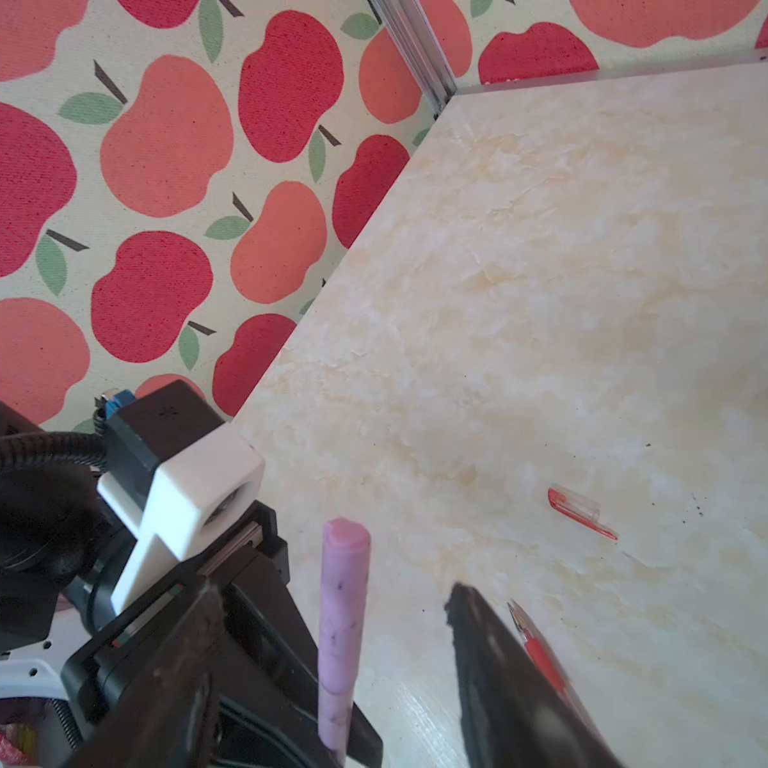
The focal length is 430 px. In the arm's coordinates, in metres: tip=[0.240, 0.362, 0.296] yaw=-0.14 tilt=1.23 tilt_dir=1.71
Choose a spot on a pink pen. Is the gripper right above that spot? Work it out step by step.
Pink pen: at (344, 537)
Where the gripper would land: (611, 682)
Error right in the image ≈ -0.001 m
Error up in the image ≈ 0.017 m
Image right, in the arm's axes = (cos(yaw), sin(yaw)) = (cos(-0.14), sin(-0.14)) = (0.990, -0.140)
Image up, in the arm's axes = (-sin(yaw), cos(yaw)) = (0.140, 0.990)
Move = error right * image right + error up * image up = -0.001 * (0.990, -0.140) + 0.017 * (0.140, 0.990) = (0.001, 0.017) m
Goal = tip + move = (0.240, 0.362) + (0.001, 0.017) = (0.241, 0.379) m
Length of the move = sqrt(0.001^2 + 0.017^2) = 0.017 m
Lined up (within 0.02 m)? 0.017 < 0.02, so yes
